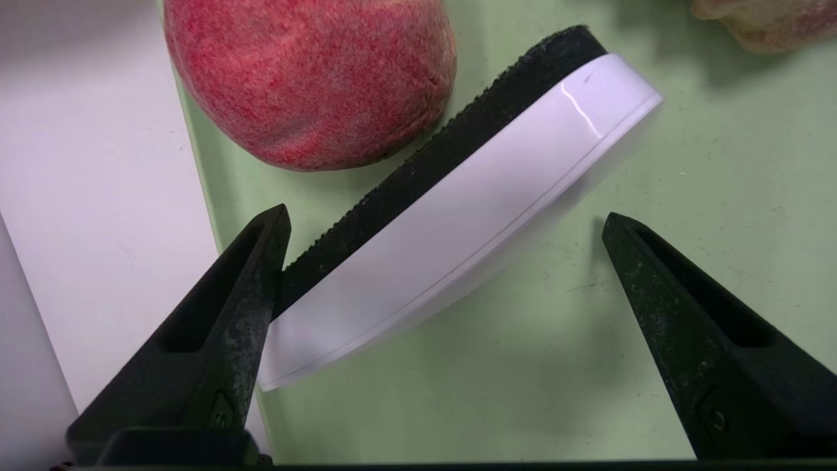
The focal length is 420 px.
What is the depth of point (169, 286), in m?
0.211
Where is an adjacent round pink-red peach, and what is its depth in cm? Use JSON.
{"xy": [311, 74], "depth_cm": 8.2}
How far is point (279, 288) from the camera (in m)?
0.114
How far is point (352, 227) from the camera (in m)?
0.102
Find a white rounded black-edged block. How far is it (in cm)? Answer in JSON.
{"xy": [458, 223], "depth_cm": 8.8}
